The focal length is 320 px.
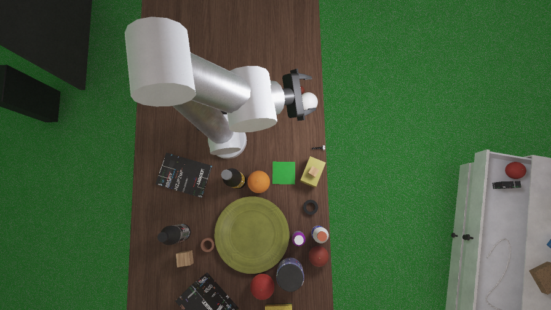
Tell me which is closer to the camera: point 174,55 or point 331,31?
point 174,55

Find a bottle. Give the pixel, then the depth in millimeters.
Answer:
(174, 234), 1020 millimeters

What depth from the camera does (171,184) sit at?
3.880 feet

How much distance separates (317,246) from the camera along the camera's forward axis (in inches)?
43.15

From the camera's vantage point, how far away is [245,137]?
1180 mm

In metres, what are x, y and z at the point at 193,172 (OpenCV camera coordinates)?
(-0.303, 0.065, 1.186)

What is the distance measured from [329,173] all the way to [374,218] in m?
0.385

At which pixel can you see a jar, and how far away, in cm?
(289,274), 100.6 cm

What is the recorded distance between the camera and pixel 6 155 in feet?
6.968

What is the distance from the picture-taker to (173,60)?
525 millimetres

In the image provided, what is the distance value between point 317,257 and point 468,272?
83.3 cm

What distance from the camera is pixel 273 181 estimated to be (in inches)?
46.38

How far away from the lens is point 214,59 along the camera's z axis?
1.268 metres

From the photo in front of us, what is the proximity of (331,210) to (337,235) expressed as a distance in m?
0.155

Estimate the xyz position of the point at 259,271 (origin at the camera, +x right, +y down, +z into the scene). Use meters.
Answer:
(-0.056, 0.404, 1.114)

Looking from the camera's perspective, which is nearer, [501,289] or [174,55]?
[174,55]

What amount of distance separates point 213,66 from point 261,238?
71.4 centimetres

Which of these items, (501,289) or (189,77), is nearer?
(189,77)

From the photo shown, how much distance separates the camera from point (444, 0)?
7.116 ft
